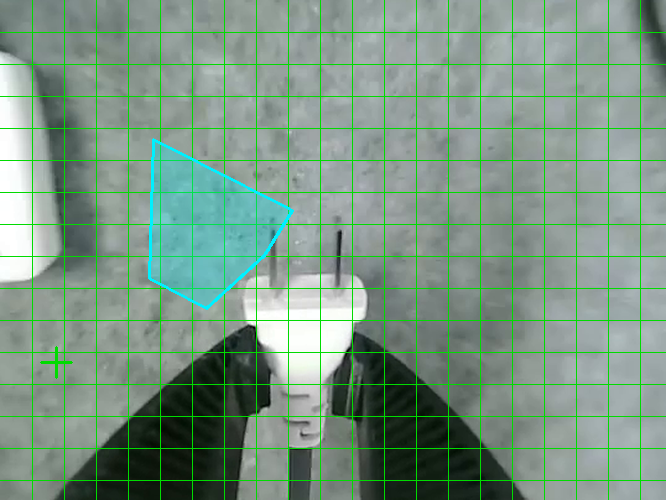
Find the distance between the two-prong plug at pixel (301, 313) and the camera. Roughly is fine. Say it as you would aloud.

five inches

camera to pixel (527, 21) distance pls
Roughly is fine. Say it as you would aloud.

six inches

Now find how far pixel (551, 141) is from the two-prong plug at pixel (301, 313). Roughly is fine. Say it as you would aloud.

four inches

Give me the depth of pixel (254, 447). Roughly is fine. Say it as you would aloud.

seven inches

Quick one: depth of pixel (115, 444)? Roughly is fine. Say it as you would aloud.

four inches

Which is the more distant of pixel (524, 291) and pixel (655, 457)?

pixel (655, 457)

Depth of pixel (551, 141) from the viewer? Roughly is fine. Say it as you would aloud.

seven inches

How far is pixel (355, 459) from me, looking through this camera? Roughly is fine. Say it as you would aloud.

eight inches

